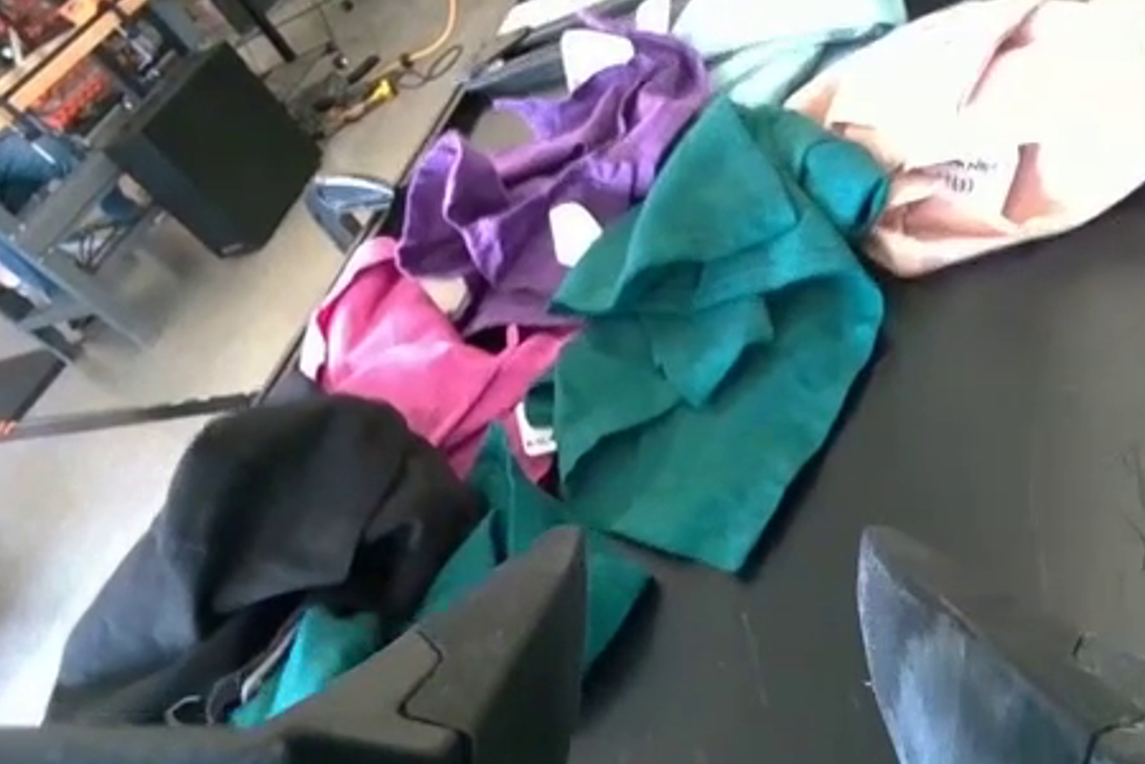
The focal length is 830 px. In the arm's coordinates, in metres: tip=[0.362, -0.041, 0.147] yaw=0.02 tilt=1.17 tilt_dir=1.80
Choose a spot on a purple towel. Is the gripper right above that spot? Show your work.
Purple towel: pixel (484, 197)
Where the gripper would land: below the picture
Error right in the picture ~ -0.148 m
Error up in the picture ~ 0.319 m
Picture right, in the arm's axes = (cos(yaw), sin(yaw)) = (cos(0.02), sin(0.02)) = (1.000, 0.020)
Picture up, in the arm's axes = (-sin(yaw), cos(yaw)) = (-0.020, 1.000)
Move = error right * picture right + error up * picture up = -0.148 * (1.000, 0.020) + 0.319 * (-0.020, 1.000) = (-0.154, 0.316) m
Target = tip + move = (0.362, -0.041) + (-0.154, 0.316) = (0.208, 0.275) m
Length of the move = sqrt((-0.154)**2 + 0.316**2) = 0.352 m
Lined up (within 0.02 m)? 0.352 >= 0.02, so no
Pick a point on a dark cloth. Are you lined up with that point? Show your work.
Dark cloth: pixel (321, 510)
Where the gripper would land: below the picture
Error right in the picture ~ -0.193 m
Error up in the picture ~ 0.133 m
Picture right, in the arm's axes = (cos(yaw), sin(yaw)) = (cos(0.02), sin(0.02)) = (1.000, 0.020)
Picture up, in the arm's axes = (-sin(yaw), cos(yaw)) = (-0.020, 1.000)
Move = error right * picture right + error up * picture up = -0.193 * (1.000, 0.020) + 0.133 * (-0.020, 1.000) = (-0.196, 0.129) m
Target = tip + move = (0.362, -0.041) + (-0.196, 0.129) = (0.166, 0.088) m
Length of the move = sqrt((-0.196)**2 + 0.129**2) = 0.235 m
Lined up (within 0.02 m)? 0.235 >= 0.02, so no
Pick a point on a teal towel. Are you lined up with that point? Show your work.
Teal towel: pixel (721, 294)
Where the gripper would land: below the picture
Error right in the picture ~ -0.039 m
Error up in the picture ~ 0.223 m
Picture right, in the arm's axes = (cos(yaw), sin(yaw)) = (cos(0.02), sin(0.02)) = (1.000, 0.020)
Picture up, in the arm's axes = (-sin(yaw), cos(yaw)) = (-0.020, 1.000)
Move = error right * picture right + error up * picture up = -0.039 * (1.000, 0.020) + 0.223 * (-0.020, 1.000) = (-0.043, 0.222) m
Target = tip + move = (0.362, -0.041) + (-0.043, 0.222) = (0.319, 0.181) m
Length of the move = sqrt((-0.043)**2 + 0.222**2) = 0.226 m
Lined up (within 0.02 m)? 0.226 >= 0.02, so no
